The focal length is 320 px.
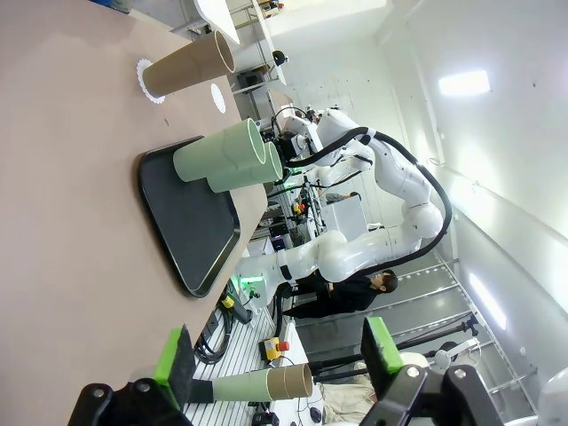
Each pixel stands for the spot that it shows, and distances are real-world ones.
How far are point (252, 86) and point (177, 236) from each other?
14.203ft

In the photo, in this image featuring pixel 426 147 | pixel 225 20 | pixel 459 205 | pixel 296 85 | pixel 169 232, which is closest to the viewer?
pixel 169 232

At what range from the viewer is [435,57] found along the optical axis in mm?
3193

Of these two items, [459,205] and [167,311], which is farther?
[459,205]

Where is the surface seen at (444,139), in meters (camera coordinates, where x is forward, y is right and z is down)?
(3.786, 2.125, -0.996)

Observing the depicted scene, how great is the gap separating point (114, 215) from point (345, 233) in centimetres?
238.6

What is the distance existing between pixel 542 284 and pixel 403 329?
1.784 meters

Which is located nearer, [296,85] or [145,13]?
[145,13]

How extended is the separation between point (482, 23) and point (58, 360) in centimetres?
327.2

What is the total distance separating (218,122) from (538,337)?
11.242 feet

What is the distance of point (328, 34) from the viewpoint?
4.069 meters

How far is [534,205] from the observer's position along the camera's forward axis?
2.205 metres

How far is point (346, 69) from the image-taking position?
198.16 inches

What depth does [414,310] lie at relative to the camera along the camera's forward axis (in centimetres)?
378.6

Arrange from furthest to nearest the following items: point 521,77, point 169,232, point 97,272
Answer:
point 521,77 → point 169,232 → point 97,272

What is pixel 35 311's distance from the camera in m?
0.229

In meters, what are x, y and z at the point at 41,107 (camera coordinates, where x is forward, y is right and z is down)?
(0.280, -0.276, -0.124)

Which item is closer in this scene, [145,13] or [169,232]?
[169,232]

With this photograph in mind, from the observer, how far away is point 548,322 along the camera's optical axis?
213.3 cm

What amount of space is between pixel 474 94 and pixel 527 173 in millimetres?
1007

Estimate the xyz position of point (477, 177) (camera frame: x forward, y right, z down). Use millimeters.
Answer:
(3176, 2207, -428)

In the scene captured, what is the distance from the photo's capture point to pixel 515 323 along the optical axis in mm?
2783

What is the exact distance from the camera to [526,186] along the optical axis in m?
2.275
